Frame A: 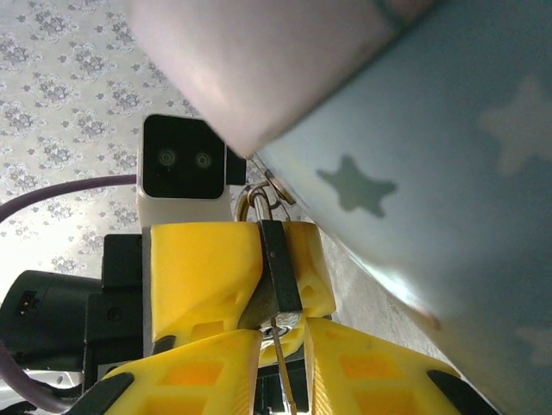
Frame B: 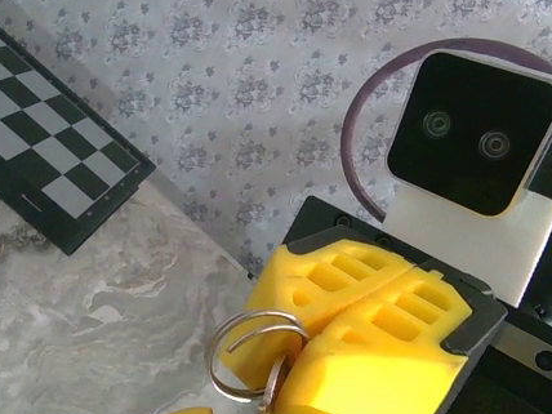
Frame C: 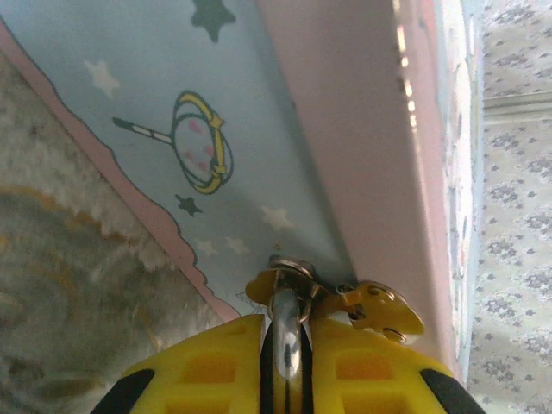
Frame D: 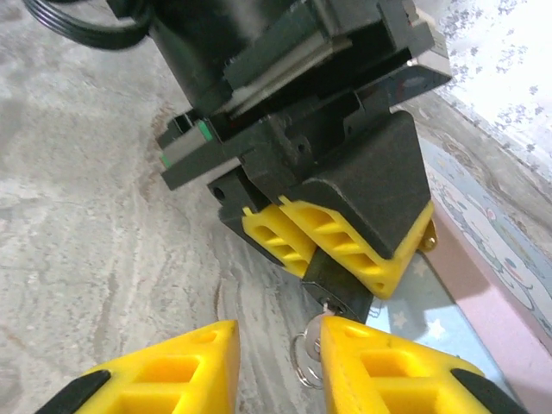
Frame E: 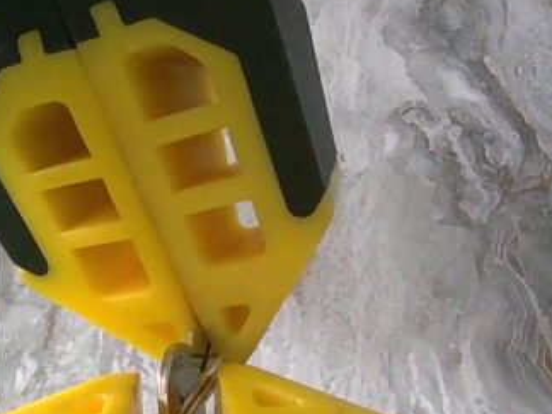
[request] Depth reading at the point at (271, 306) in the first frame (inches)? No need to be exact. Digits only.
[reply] 3
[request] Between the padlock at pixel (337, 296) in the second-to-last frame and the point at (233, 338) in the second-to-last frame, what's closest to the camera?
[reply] point at (233, 338) in the second-to-last frame
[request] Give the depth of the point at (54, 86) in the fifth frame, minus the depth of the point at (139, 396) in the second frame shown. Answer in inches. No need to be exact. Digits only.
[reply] -13
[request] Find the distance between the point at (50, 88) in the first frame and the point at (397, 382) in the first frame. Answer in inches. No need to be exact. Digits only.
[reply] 30
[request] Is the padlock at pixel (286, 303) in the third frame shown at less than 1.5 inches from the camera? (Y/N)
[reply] N
